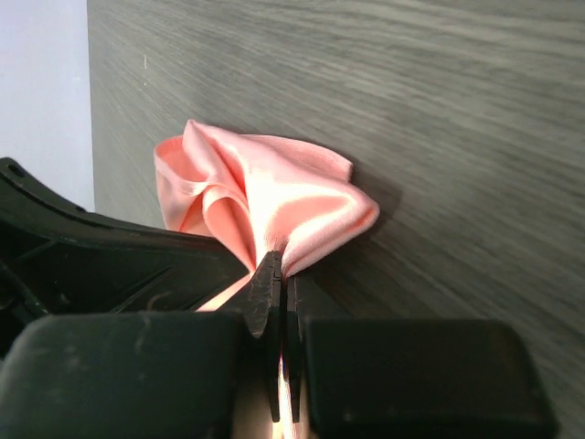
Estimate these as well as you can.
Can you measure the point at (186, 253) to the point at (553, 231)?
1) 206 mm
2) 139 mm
2
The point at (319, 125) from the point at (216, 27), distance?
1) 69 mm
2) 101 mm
2
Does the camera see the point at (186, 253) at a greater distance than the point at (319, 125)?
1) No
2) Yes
2
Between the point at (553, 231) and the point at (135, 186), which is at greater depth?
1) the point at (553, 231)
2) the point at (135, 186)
2
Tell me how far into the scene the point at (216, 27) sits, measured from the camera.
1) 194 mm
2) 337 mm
1
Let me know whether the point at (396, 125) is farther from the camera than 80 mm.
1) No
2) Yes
2
